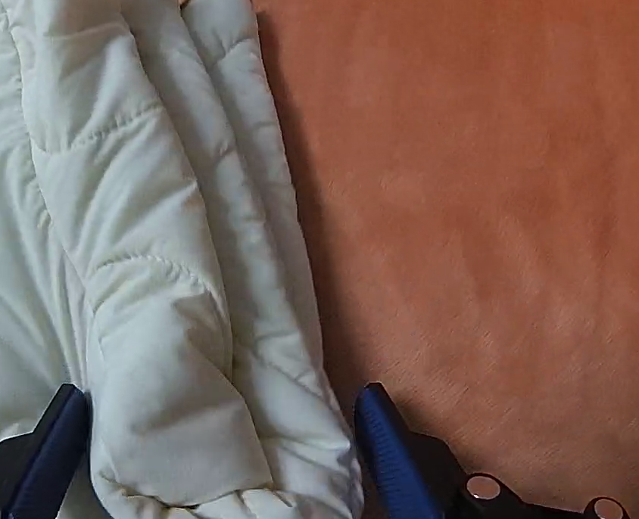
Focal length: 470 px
Check whether the distance from the camera to the surface at [220, 32] is below 7 centimeters. Answer: No
Along the viewing direction, how far away is the surface at [459, 226] (centimetres)? Answer: Close to 12.6 centimeters.
Is the surface at [120, 70] more remote from the camera than the surface at [182, 342]? Answer: Yes
So how far away from us is the surface at [497, 240] in this picture (centimetres)? Answer: Somewhere near 12.0 centimeters.
